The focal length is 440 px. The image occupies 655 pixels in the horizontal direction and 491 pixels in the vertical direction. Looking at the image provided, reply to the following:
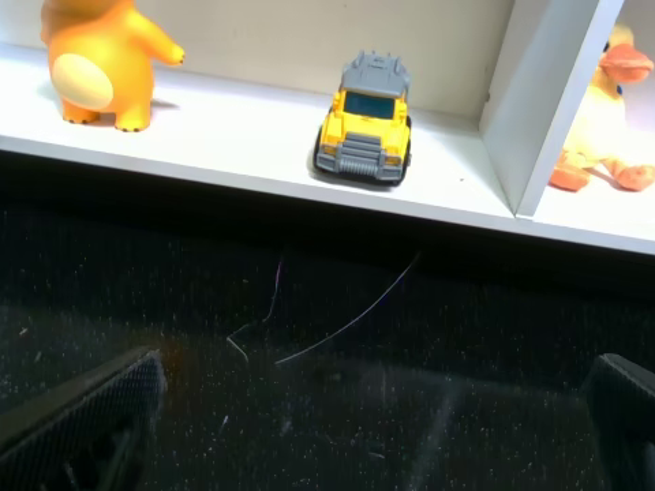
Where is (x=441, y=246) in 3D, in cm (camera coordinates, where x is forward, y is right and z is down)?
(41.9, 10.9, 0.1)

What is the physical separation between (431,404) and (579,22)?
237mm

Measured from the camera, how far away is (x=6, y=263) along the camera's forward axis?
34.1 cm

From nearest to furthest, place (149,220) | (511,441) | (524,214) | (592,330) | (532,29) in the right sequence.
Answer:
1. (511,441)
2. (524,214)
3. (532,29)
4. (592,330)
5. (149,220)

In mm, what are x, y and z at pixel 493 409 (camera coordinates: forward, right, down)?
(273, 105, 104)

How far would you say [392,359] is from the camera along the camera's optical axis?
0.299 meters

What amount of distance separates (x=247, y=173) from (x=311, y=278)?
10.8 centimetres

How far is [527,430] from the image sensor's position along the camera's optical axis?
0.263 meters

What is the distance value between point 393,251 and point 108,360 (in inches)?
9.49

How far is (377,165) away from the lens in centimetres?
27.3

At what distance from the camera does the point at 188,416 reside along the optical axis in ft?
0.823

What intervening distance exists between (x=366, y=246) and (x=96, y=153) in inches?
8.91

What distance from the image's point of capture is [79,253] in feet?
1.180

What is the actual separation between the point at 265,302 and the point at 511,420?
7.29 inches

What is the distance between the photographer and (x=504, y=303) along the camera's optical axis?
359 mm

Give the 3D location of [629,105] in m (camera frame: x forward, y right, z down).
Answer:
(0.369, 0.263, -0.122)

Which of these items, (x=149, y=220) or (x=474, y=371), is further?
(x=149, y=220)

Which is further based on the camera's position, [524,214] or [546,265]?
[546,265]

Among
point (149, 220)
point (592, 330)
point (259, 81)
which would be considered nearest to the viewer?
point (592, 330)

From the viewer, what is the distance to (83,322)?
0.987 ft

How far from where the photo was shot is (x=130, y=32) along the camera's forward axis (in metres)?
0.300

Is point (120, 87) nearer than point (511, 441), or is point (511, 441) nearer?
point (511, 441)

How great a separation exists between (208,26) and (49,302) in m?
0.289
